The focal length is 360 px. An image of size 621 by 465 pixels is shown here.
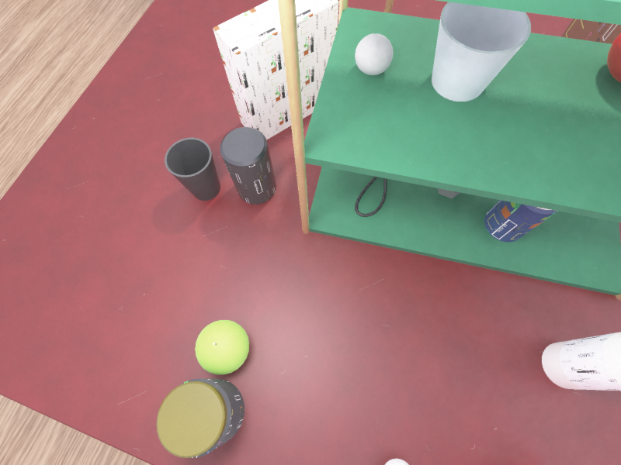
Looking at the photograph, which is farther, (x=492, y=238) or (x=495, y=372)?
(x=492, y=238)

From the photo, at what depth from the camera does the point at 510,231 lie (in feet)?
1.684

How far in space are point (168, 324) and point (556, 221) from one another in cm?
61.2

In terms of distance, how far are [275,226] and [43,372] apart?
0.386 meters

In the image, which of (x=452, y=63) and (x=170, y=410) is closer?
(x=452, y=63)

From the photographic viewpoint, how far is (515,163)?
1.238 ft

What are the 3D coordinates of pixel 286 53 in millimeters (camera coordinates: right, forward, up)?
(-18, 260, 129)

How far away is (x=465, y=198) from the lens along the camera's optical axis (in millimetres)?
581

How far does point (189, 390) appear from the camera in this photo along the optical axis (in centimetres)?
39.6

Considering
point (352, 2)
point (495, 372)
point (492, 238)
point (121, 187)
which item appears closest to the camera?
point (495, 372)

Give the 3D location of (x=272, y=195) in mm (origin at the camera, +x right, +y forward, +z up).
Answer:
(-63, 595, 61)

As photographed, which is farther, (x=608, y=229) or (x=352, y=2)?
(x=352, y=2)

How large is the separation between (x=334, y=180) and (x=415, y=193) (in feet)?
0.441

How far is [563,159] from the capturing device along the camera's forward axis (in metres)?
0.378

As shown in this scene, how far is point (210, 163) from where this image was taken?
1.733ft

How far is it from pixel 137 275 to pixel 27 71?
79.51 inches

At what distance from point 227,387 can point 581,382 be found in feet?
1.403

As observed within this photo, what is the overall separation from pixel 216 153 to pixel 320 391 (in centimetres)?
42.8

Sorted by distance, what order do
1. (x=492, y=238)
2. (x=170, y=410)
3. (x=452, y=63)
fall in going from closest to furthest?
1. (x=452, y=63)
2. (x=170, y=410)
3. (x=492, y=238)

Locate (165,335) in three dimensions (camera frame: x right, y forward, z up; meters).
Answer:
(-0.209, 0.520, -0.148)

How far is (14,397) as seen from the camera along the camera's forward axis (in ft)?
1.616

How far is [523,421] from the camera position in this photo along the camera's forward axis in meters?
0.468

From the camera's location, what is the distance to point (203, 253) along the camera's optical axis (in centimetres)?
56.7
